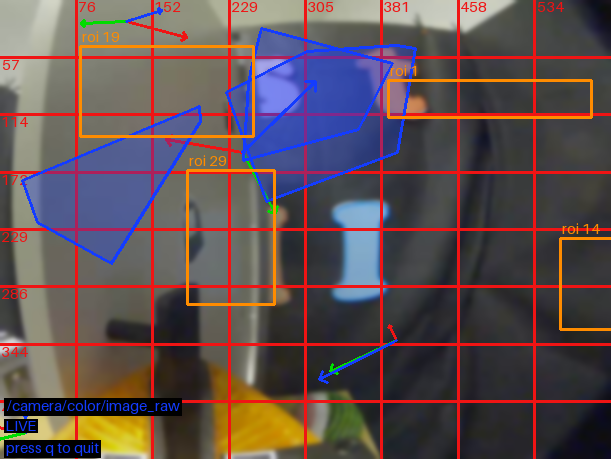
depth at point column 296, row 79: 0.89m
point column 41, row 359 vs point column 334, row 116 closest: Point column 41, row 359
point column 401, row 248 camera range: 0.92m
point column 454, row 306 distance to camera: 0.94m
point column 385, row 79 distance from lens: 0.88m
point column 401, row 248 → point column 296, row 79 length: 0.63m
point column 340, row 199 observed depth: 0.91m
